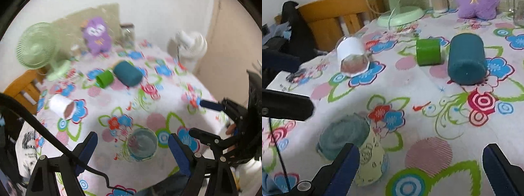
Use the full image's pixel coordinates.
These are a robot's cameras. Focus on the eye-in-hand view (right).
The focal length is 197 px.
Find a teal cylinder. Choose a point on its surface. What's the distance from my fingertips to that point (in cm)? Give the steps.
Where the fingertips would meet: at (422, 149), depth ≈ 12.9 cm
Teal cylinder: at (467, 63), depth ≈ 29.7 cm
Forward = object depth - fingertip depth = 29.7 - 12.9 = 16.8 cm
Right of the fingertips ≈ 7.1 cm
Down from the fingertips ≈ -8.6 cm
Total distance = √(forward² + right² + down²) = √(16.8² + 7.1² + (-8.6)²) = 20.2 cm
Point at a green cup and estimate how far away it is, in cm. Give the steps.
Location: (428, 51)
Opposite edges: (428, 38), (429, 65)
Size in pixels = √((429 - 428)² + (65 - 38)²) = 27 px
Actual size ≈ 5.3 cm
Depth = focal length · actual size / size in pixels = 197 · 5.3 / 27 = 38.7 cm
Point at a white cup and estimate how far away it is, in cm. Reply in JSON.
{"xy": [350, 56], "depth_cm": 37.9}
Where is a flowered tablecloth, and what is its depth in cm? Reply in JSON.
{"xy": [518, 107], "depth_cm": 26.7}
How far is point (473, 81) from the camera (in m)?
0.316
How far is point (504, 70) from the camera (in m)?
0.340
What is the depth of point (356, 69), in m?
0.413
